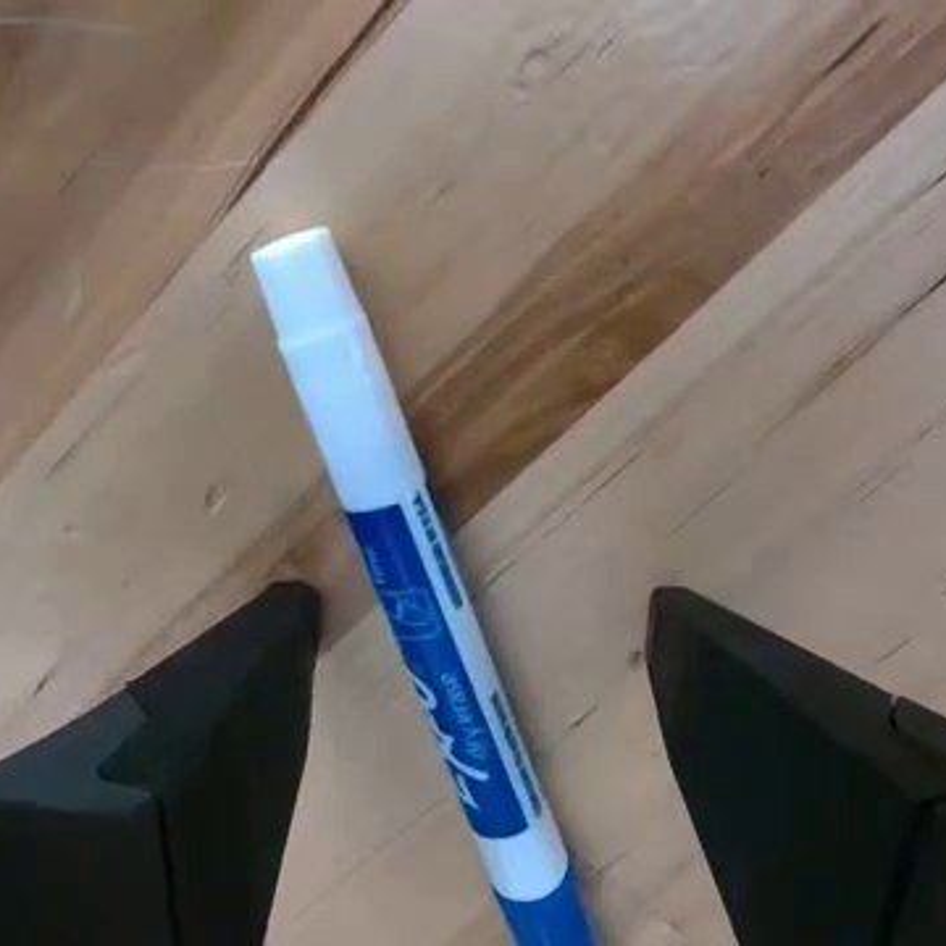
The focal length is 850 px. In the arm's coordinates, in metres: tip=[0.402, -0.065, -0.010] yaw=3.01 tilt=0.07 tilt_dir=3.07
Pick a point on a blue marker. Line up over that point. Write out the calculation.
Blue marker: pixel (421, 631)
Where the gripper would land: (499, 628)
Error right in the picture ≈ -0.012 m
Error up in the picture ≈ 0.015 m
Picture right, in the arm's axes = (cos(yaw), sin(yaw)) = (cos(3.01), sin(3.01)) = (-0.991, 0.131)
Picture up, in the arm's axes = (-sin(yaw), cos(yaw)) = (-0.131, -0.991)
Move = error right * picture right + error up * picture up = -0.012 * (-0.991, 0.131) + 0.015 * (-0.131, -0.991) = (0.010, -0.016) m
Goal = tip + move = (0.402, -0.065) + (0.010, -0.016) = (0.412, -0.081) m
Length of the move = sqrt(0.010^2 + (-0.016)^2) = 0.019 m
Lined up to begin with (within 0.02 m)? 0.019 < 0.02, so yes
